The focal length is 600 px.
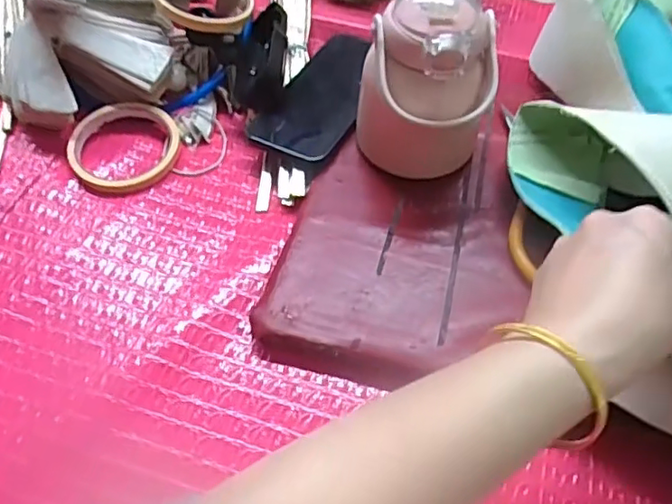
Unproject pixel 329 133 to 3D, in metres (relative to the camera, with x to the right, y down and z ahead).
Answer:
(-0.006, -0.097, 0.489)

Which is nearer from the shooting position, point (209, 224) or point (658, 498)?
point (658, 498)

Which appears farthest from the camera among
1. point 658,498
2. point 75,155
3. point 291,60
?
point 291,60

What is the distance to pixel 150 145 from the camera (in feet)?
1.72

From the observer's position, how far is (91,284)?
430 millimetres

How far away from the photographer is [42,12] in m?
0.49

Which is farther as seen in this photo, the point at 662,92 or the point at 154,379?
the point at 662,92

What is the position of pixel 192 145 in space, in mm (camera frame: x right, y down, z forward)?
(-124, -92, 522)

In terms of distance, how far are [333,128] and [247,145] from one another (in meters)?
0.08

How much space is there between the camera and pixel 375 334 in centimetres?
38.8

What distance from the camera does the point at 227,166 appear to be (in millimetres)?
511

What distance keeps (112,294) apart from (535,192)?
0.31 m

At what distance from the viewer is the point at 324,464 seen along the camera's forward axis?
17.8 cm

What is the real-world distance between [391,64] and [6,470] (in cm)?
34.6

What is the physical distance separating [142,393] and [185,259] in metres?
0.11

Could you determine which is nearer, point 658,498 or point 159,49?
point 658,498

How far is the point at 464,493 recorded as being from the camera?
0.19m

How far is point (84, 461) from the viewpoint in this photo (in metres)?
0.35

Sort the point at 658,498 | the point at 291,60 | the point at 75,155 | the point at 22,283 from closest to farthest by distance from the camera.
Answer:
1. the point at 658,498
2. the point at 22,283
3. the point at 75,155
4. the point at 291,60

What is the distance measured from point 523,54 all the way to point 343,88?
18.2 centimetres

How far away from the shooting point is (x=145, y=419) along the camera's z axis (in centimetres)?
36.7

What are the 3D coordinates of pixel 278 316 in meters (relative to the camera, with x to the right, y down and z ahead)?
(-0.038, 0.042, 0.395)

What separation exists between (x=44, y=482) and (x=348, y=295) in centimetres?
21.2
